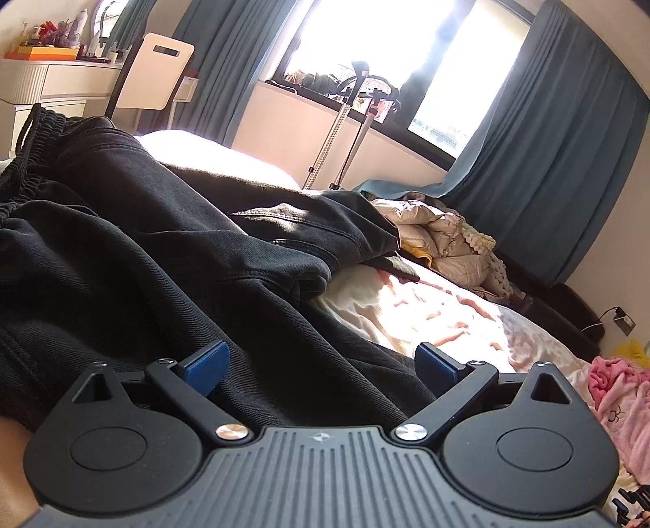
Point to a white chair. (152, 73)
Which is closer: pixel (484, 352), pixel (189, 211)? Pixel (189, 211)
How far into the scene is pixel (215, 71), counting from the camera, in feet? 4.7 ft
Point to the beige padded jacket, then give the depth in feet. (443, 244), 4.1 ft
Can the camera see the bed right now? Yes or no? Yes
